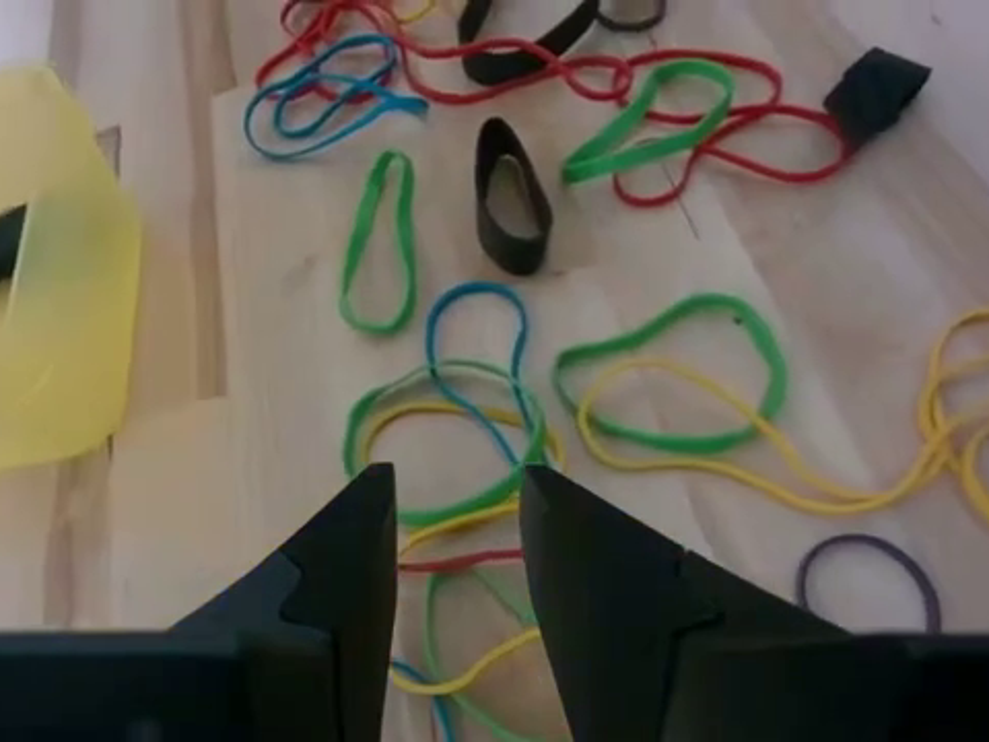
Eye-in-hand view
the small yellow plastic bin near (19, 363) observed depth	7.1 inches.
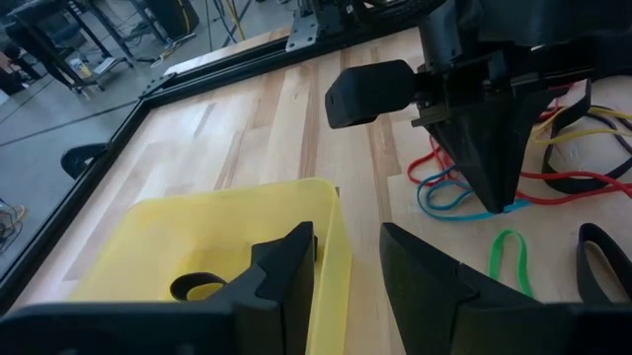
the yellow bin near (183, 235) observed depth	11.3 inches.
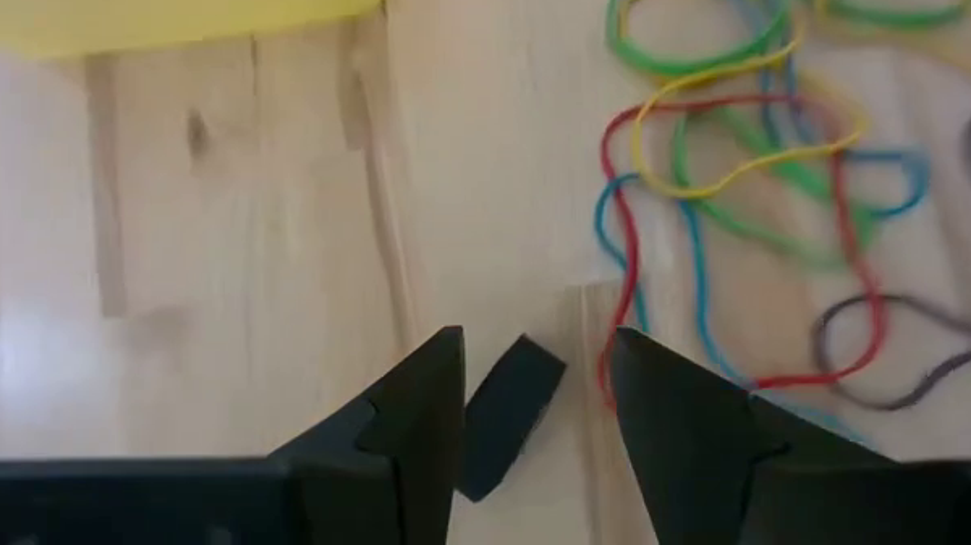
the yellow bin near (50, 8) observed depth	8.6 inches.
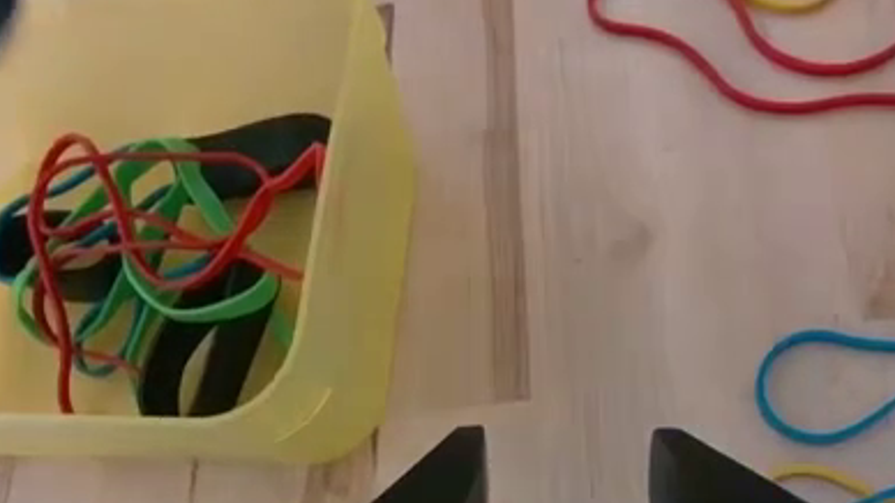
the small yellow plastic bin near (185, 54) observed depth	8.7 inches.
